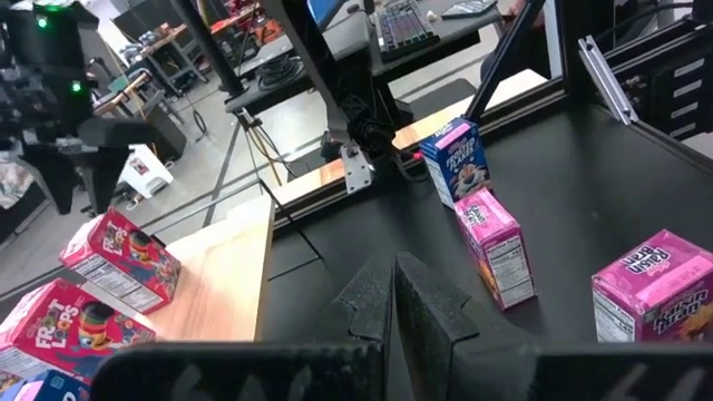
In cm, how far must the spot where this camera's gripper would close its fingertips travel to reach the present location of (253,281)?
33.5

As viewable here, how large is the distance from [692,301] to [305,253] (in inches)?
19.79

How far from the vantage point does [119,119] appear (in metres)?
0.351

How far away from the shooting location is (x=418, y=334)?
3.03 inches

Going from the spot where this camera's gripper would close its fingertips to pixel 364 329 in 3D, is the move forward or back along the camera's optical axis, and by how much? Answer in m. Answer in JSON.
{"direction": "back", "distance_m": 0.049}

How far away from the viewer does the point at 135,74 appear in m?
4.302

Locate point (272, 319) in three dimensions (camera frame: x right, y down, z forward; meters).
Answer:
(-0.135, 0.179, 0.557)

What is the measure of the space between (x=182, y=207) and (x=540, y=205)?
3.086 m

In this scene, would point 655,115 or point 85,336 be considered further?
point 655,115

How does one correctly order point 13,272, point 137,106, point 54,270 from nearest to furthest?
point 54,270, point 13,272, point 137,106

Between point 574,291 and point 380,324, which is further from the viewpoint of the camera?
point 574,291

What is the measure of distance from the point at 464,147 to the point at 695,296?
0.973 feet

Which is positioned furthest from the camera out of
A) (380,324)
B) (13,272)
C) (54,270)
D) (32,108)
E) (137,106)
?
(137,106)

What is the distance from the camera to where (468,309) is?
0.069 meters

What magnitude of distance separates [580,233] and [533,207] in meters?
0.073

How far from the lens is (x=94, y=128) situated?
34.1 centimetres

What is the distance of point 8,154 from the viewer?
0.365m

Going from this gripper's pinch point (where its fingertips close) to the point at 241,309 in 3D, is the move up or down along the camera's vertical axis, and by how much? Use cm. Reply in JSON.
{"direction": "down", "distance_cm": 9.3}

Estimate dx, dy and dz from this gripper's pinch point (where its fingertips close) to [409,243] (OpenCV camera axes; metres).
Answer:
(0.065, 0.041, 0.439)

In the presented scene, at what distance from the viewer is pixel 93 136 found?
34.2cm

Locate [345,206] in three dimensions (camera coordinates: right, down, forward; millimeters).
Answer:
(-26, 5, 681)

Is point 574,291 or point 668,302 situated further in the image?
point 574,291

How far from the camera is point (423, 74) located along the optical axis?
2.981 m

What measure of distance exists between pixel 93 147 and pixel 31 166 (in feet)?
0.250

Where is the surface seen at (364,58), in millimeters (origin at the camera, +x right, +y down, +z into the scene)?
(14, -392, 972)

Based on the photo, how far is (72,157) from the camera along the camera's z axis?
362mm

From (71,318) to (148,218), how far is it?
3249 millimetres
